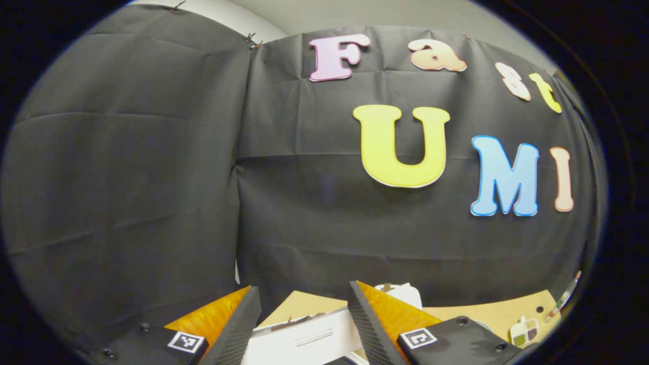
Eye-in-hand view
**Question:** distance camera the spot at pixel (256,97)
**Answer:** Depth: 0.753 m.

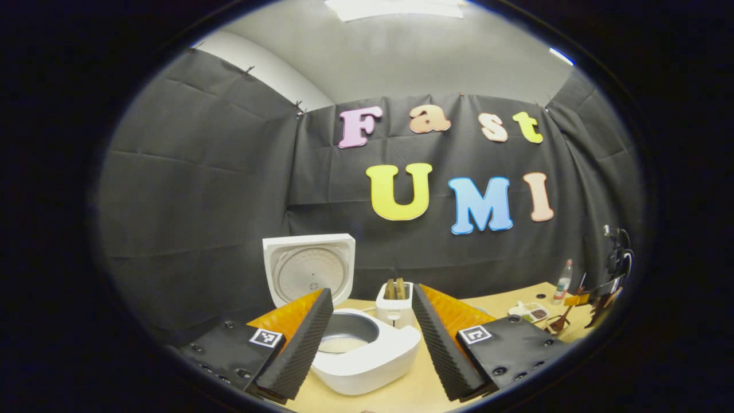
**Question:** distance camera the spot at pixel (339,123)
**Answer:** Depth: 1.115 m.

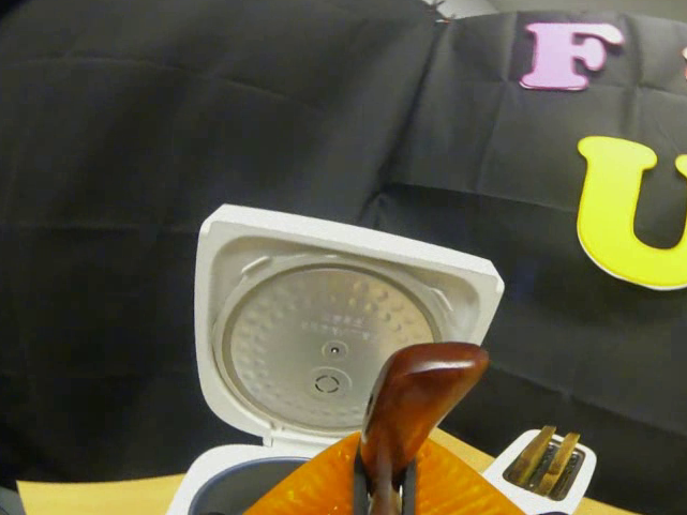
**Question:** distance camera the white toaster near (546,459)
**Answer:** Depth: 0.275 m.

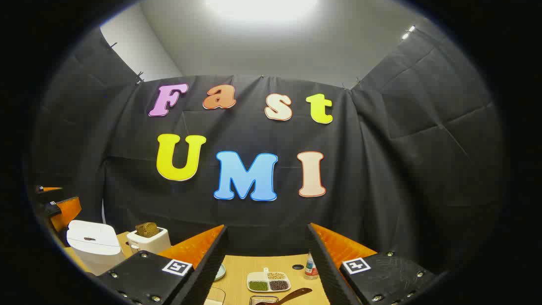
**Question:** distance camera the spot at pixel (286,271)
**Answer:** Depth: 0.524 m.

